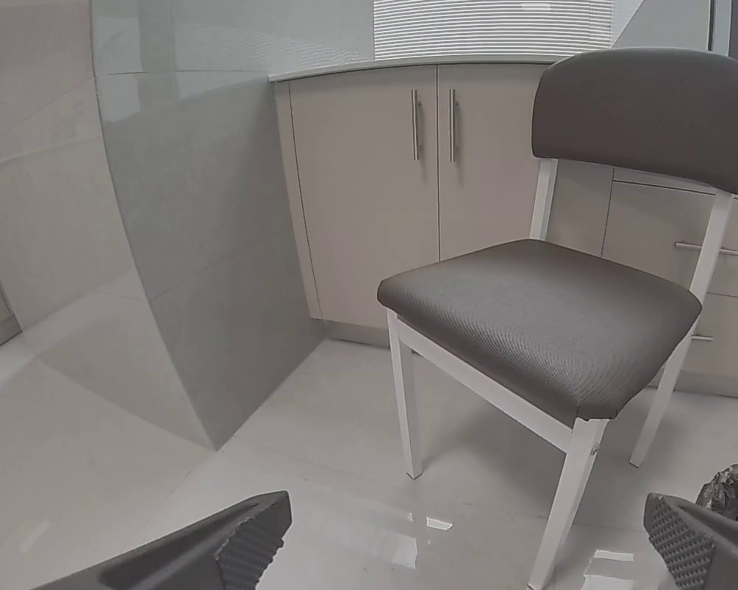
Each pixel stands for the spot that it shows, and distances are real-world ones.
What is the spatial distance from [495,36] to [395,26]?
360 millimetres

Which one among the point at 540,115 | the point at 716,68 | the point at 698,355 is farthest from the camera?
the point at 698,355

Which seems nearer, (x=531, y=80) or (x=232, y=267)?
(x=531, y=80)

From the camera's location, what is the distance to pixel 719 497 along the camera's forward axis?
0.321 meters

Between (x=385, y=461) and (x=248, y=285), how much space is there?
52.0cm

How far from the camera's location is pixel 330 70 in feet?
2.658

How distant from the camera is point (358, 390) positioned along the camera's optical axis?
1.026 metres

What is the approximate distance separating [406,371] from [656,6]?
1.278m

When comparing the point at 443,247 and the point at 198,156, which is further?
the point at 443,247

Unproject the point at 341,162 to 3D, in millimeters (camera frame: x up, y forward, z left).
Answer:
(316, 908, 73)

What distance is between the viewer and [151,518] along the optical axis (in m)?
0.711

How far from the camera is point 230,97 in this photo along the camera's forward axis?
78.1 cm

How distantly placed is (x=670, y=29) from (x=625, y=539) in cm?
138.0

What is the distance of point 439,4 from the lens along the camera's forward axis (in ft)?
3.592

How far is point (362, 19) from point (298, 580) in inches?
60.97

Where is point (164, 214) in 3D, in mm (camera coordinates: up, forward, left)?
(151, 696, 390)

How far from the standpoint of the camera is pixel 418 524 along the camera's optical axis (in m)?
0.643

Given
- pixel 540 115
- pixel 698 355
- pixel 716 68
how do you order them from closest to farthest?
pixel 716 68 < pixel 540 115 < pixel 698 355

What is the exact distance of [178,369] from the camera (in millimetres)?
765

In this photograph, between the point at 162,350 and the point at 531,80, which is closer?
the point at 531,80

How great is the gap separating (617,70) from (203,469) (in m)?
1.145

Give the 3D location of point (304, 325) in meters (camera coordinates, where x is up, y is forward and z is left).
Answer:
(-0.092, 1.167, 0.196)

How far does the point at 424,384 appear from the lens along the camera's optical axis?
102.5cm
